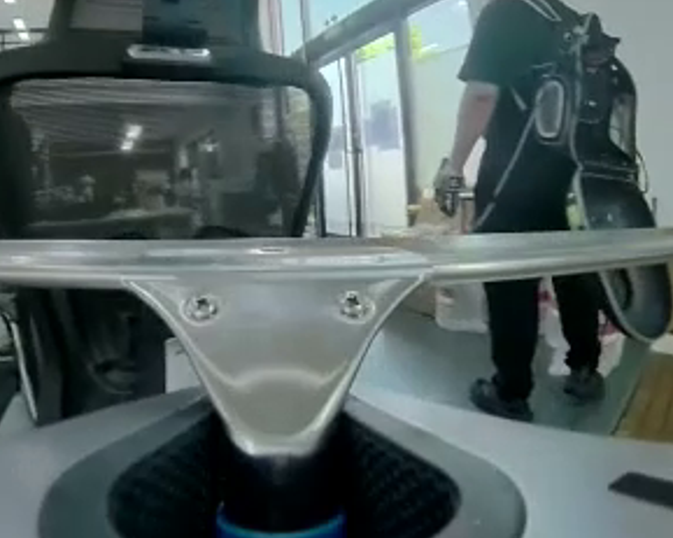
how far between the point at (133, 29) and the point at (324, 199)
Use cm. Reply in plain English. The real-world distance between the point at (133, 29) and the point at (324, 199) is approximately 430.4 cm.
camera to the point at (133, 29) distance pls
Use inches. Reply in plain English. Looking through the camera, the point at (133, 29) is about 11.9 in away.
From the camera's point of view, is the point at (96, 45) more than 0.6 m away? Nope.
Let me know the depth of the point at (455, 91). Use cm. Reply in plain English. The point at (455, 91) appears at a camera distance of 280.3 cm.
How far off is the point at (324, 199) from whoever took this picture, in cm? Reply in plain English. From where the picture was taken, the point at (324, 199) is about 455.9 cm away.
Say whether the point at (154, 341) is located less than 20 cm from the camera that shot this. Nope.
